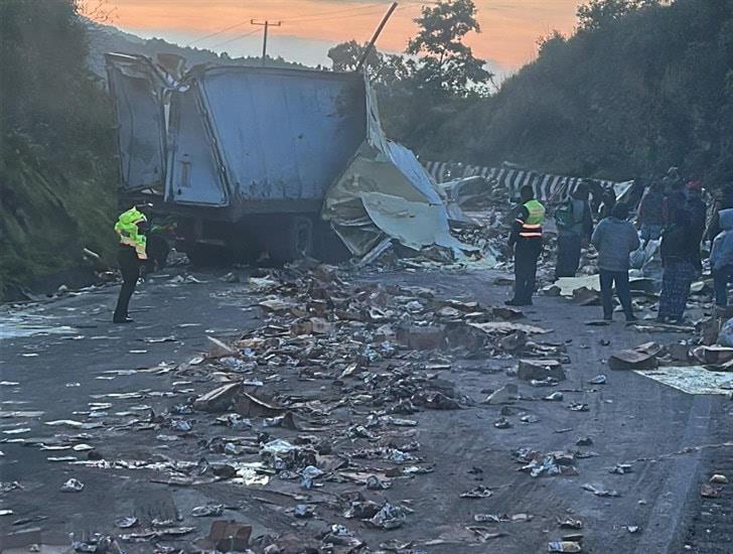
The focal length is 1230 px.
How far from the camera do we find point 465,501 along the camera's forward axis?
6867 millimetres

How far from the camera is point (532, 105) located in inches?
1940

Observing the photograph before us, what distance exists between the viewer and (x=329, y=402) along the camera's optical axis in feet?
32.3

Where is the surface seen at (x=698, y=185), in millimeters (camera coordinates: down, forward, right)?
(-1231, 16625, 4482)

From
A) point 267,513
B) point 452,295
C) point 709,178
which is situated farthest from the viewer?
point 709,178

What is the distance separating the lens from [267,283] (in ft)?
61.9

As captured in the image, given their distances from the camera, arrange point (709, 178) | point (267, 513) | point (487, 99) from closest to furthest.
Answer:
point (267, 513) < point (709, 178) < point (487, 99)

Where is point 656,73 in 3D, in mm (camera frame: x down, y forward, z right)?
(-6451, 38938, 9190)

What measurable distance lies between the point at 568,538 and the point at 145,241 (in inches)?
387

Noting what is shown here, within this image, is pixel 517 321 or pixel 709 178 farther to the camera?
pixel 709 178

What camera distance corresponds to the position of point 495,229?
28500mm

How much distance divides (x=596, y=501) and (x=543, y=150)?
42.0 meters

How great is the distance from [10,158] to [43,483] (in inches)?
554

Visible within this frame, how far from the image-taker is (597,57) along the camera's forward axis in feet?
151

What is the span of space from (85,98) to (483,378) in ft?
57.5

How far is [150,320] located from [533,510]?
9.15 metres

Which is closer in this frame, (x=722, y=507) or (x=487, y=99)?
(x=722, y=507)

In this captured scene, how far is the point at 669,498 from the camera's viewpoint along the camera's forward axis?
22.5 feet

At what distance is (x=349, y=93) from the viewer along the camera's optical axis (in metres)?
21.2

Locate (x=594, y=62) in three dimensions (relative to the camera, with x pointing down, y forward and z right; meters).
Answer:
(-8.05, 46.28, 8.58)

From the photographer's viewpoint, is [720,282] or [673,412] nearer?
[673,412]

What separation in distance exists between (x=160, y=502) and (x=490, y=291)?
1240 centimetres

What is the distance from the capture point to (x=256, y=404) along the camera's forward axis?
9258 millimetres
